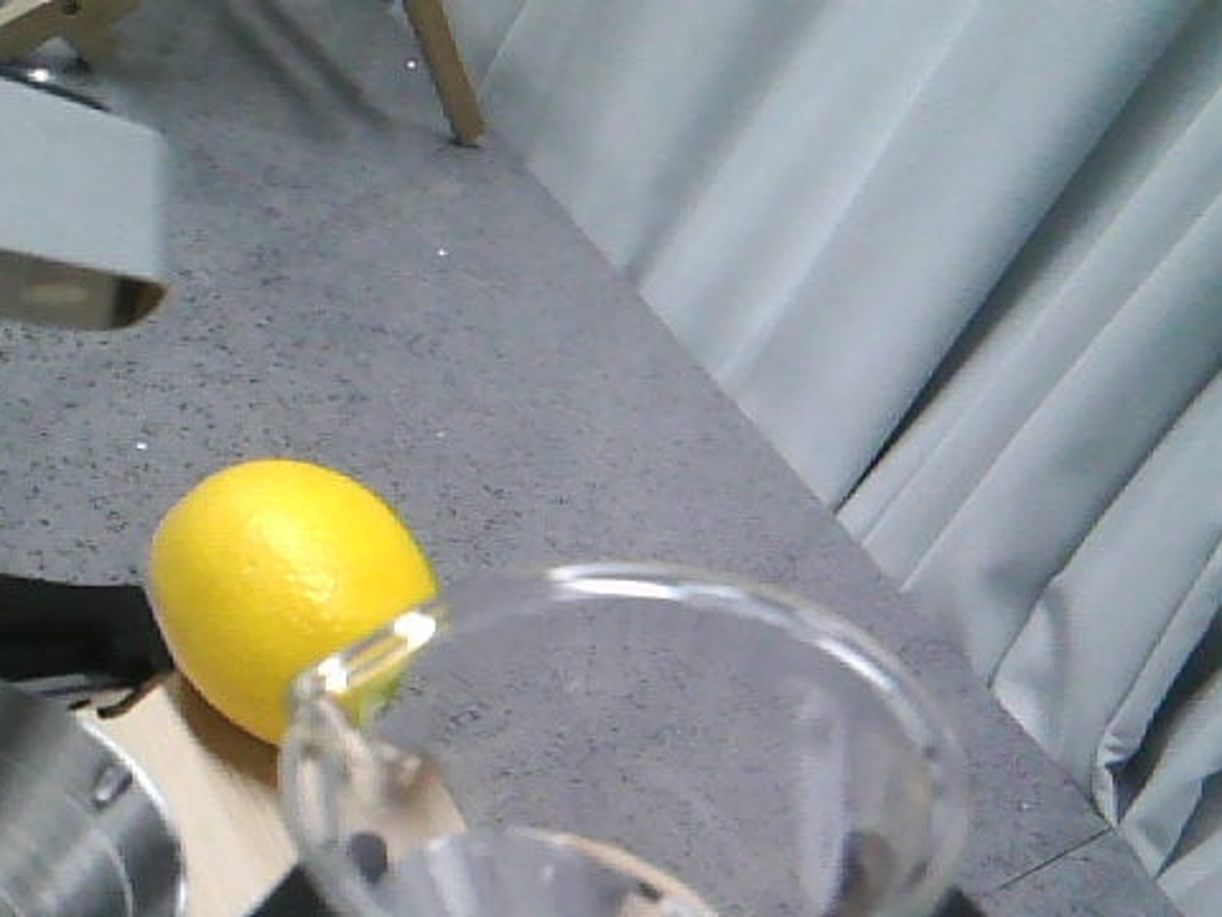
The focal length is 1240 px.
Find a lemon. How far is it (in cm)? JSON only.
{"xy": [278, 561], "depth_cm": 29.7}
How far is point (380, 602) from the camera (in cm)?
30.1
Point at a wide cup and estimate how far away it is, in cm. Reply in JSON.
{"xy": [630, 816], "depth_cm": 12.9}
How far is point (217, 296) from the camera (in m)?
0.506
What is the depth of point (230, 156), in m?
0.595
